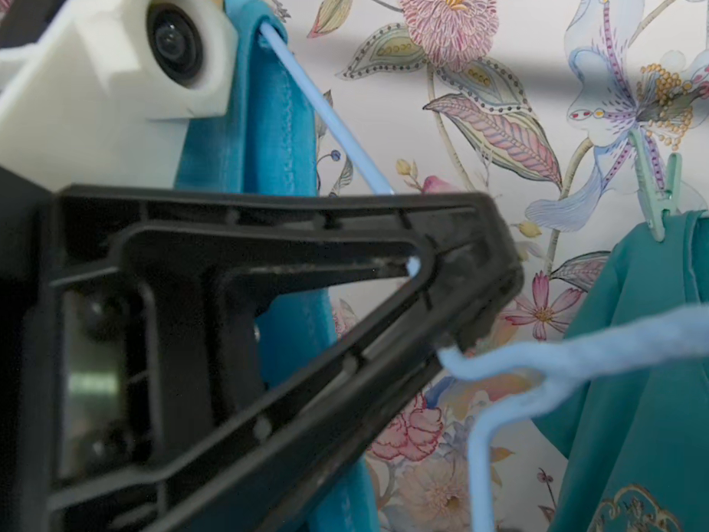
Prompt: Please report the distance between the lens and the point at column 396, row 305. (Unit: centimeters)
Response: It's 8.3 cm away.

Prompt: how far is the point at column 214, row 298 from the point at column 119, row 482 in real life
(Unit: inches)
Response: ~1.4 in

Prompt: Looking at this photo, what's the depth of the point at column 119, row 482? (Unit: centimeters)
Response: About 8.0 cm.

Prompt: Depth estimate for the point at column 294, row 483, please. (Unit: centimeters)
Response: It's about 8.5 cm away.

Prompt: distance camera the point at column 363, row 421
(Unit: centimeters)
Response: Roughly 8.3 cm from the viewpoint.

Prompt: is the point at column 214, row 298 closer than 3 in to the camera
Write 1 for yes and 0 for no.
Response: 0

